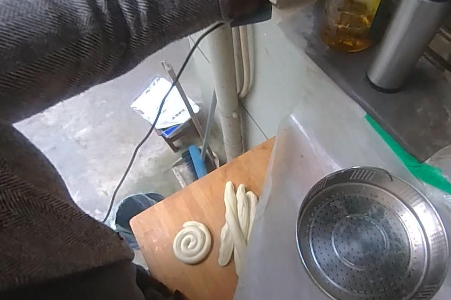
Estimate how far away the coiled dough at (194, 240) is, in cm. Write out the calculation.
Edges: (192, 220), (192, 265)
Physical span: about 9.3 cm
Span in pixels = 265 - 220 = 45 px
Focal length: about 290 px
Distance from the camera = focal length * physical span / span in pixels = 290 * 9.3 / 45 = 59.9 cm
